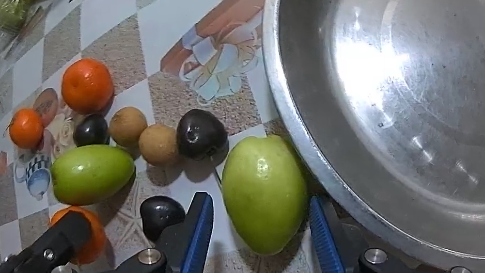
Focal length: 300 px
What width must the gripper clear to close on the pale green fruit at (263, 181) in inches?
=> The pale green fruit at (263, 181) has a width of 1.4 inches.
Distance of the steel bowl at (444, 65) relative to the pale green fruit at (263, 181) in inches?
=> A straight line from the pale green fruit at (263, 181) to the steel bowl at (444, 65) would be 4.6 inches long.
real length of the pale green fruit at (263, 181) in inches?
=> The physical length of the pale green fruit at (263, 181) comes to roughly 2.1 inches.
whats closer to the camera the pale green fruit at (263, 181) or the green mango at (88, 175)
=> Looking at the pale green fruit at (263, 181) and the green mango at (88, 175), the camera sits closer to the pale green fruit.
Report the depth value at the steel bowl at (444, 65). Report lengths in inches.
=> The depth of the steel bowl at (444, 65) is 5.5 inches.
